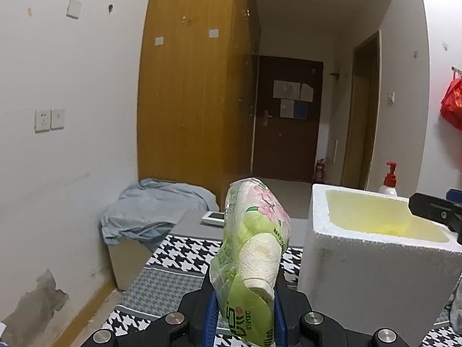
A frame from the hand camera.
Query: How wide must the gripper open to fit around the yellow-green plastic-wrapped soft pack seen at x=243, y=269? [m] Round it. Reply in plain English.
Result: The yellow-green plastic-wrapped soft pack seen at x=243, y=269 is roughly 0.03m across.
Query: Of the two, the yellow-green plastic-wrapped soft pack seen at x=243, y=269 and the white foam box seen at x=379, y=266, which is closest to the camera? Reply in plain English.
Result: Of the white foam box seen at x=379, y=266 and the yellow-green plastic-wrapped soft pack seen at x=243, y=269, the one nearer the lens is the yellow-green plastic-wrapped soft pack.
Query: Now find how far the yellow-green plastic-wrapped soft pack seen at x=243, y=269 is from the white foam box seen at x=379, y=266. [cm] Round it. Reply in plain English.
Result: Measured point to point, the white foam box seen at x=379, y=266 and the yellow-green plastic-wrapped soft pack seen at x=243, y=269 are 16cm apart.
